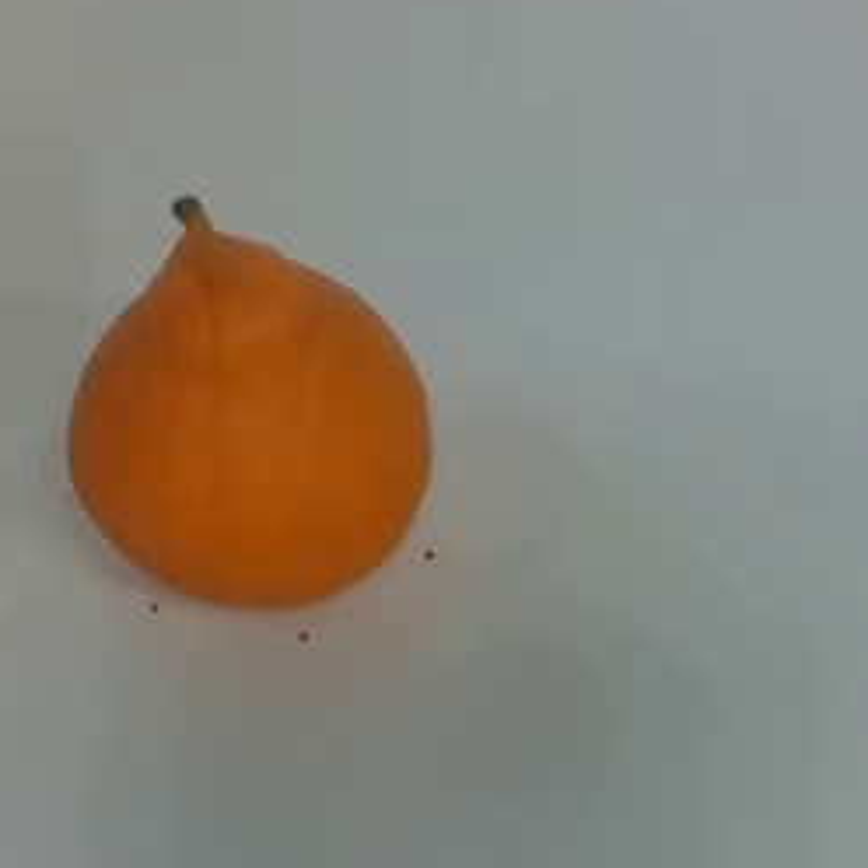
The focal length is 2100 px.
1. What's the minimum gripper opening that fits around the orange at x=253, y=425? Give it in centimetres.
I'd estimate 8.1 cm.
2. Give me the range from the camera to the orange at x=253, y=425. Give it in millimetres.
Somewhere near 446 mm.
